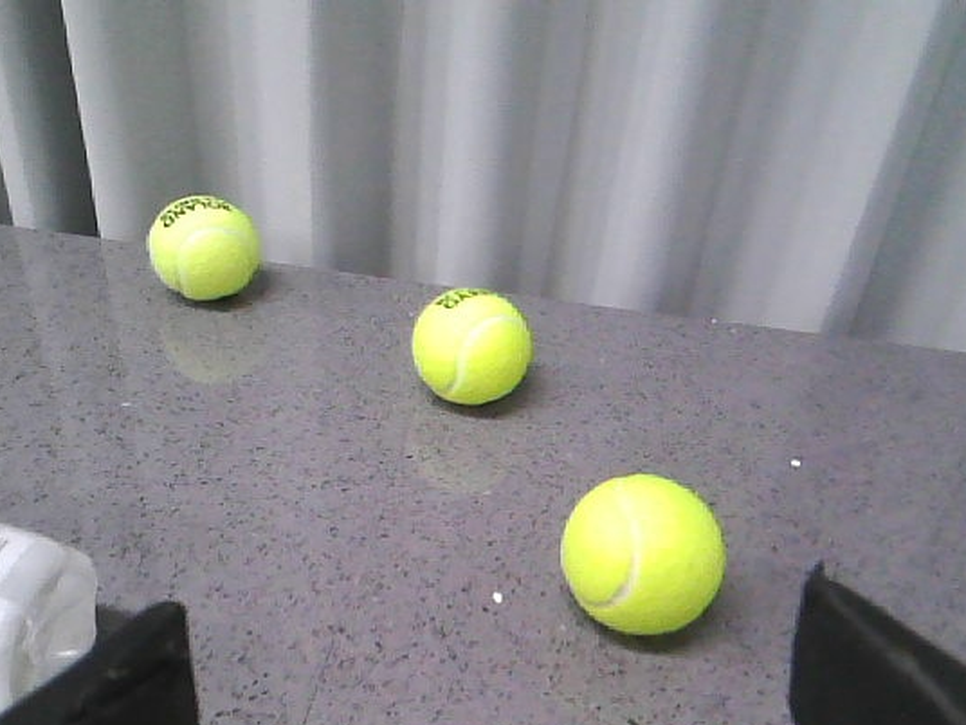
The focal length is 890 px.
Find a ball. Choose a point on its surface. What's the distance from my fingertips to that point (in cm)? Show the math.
Where the fingertips would meet: at (500, 655), depth ≈ 11.7 cm
Ball: at (640, 550), depth ≈ 34.8 cm
Forward = object depth − fingertip depth = 34.8 − 11.7 = 23.1 cm
Right of the fingertips ≈ 6.1 cm
Down from the fingertips ≈ 2.2 cm
Total distance = √(forward² + right² + down²) = √(23.1² + 6.1² + 2.2²) = 24.0 cm
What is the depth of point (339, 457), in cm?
46.6
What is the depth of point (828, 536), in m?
0.446
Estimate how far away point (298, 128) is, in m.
0.615
